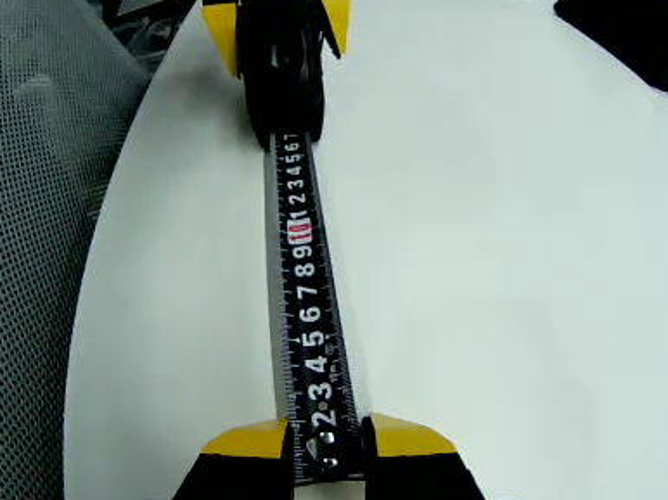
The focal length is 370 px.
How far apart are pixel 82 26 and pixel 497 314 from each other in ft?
1.16

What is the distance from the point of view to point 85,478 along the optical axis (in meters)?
0.10

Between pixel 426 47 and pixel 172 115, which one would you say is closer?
pixel 172 115

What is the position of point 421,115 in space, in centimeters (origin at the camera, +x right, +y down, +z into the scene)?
(5.9, -9.0, 22.9)

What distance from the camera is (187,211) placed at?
18.4cm

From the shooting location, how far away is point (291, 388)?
123 mm

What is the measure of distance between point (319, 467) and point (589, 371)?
0.407 ft

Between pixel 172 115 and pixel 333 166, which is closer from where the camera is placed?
pixel 333 166

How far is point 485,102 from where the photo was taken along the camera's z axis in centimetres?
24.2

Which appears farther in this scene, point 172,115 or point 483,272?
point 172,115

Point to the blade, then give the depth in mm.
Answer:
[305, 310], 141 mm

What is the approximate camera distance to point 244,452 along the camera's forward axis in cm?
8.1

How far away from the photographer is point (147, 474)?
0.363 feet

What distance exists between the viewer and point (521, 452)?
11.5 cm

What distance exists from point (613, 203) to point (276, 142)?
0.22 metres

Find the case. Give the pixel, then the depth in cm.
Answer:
[279,66], 17.1 cm

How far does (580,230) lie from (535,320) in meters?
0.07

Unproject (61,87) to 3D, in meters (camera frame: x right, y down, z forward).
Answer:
(-0.197, -0.119, 0.194)

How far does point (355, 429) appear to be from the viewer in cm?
11.4
